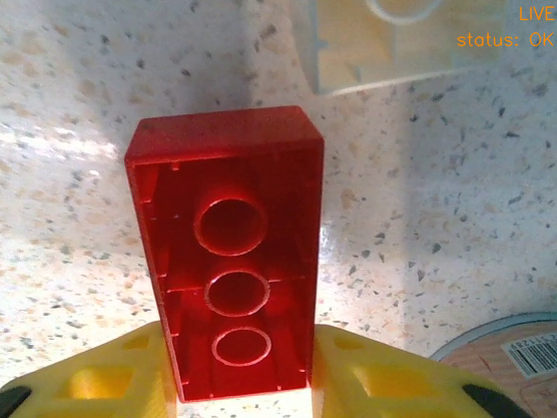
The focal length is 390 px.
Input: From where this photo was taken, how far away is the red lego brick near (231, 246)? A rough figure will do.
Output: About 7 cm.
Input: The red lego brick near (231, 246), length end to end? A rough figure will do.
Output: About 6 cm.
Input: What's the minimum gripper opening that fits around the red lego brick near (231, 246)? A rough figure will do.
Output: About 3 cm.
